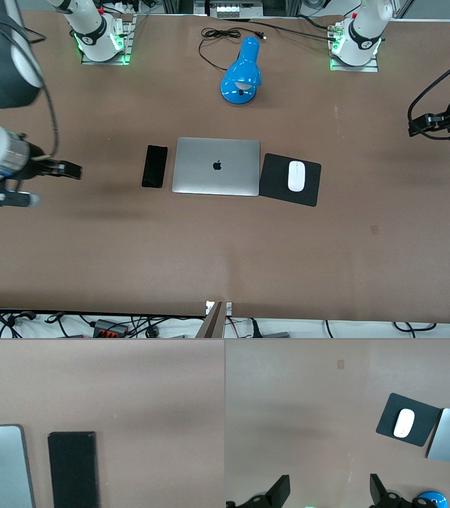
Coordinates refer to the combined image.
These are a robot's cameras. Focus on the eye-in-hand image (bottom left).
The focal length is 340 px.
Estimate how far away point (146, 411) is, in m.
0.501
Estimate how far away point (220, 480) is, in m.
0.519
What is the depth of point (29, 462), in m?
0.530
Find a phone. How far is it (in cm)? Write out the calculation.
Pixel: (73, 479)
Opposite edges: (52, 481), (98, 478)
Size in pixels = √((98 - 52)² + (481 - 478)²) = 46 px
Actual size ≈ 7.4 cm
Depth = focal length × actual size / size in pixels = 340 × 7.4 / 46 = 54.7 cm
